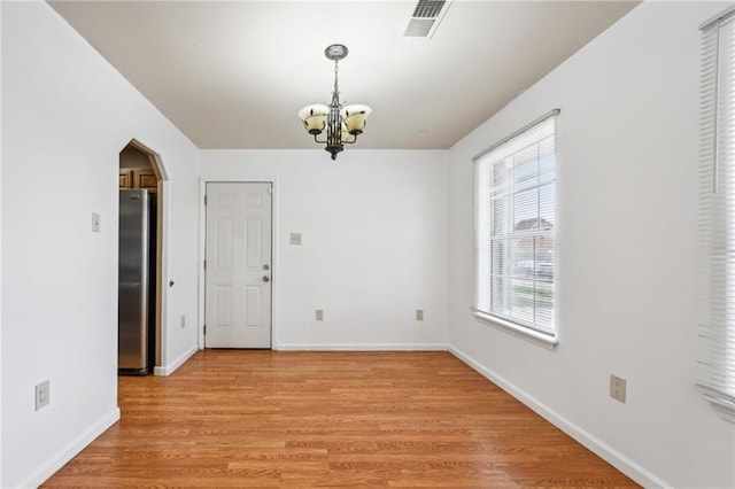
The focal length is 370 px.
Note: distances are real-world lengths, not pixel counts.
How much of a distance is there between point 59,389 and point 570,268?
3137 millimetres

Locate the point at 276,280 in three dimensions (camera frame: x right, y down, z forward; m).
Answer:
(-1.12, 0.44, 4.47)

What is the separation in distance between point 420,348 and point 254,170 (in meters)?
3.01

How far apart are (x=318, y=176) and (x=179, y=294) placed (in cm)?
206

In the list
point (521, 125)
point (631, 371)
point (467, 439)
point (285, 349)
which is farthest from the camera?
point (285, 349)

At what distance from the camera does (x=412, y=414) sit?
270 cm

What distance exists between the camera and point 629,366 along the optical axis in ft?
6.44

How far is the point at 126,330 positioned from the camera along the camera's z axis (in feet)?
11.5

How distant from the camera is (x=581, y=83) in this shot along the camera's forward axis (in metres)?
2.33

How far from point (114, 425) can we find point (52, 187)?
1640mm

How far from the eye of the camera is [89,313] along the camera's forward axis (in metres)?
2.28

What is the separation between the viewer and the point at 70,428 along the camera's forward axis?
210 centimetres

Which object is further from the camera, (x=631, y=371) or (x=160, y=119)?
(x=160, y=119)

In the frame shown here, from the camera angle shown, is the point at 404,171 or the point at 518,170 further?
the point at 404,171

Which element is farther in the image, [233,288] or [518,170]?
[233,288]

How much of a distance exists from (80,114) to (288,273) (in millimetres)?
2668

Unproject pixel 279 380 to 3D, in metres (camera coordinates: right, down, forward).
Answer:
(-0.82, 1.27, 3.41)

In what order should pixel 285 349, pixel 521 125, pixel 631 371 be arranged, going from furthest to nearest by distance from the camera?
pixel 285 349 > pixel 521 125 > pixel 631 371

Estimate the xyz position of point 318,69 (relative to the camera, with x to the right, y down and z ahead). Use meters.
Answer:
(-0.33, -1.20, 2.51)

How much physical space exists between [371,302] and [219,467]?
8.92 feet

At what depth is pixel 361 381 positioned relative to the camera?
3406 mm

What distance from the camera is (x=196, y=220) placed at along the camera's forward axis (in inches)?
171

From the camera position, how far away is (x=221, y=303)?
4473mm
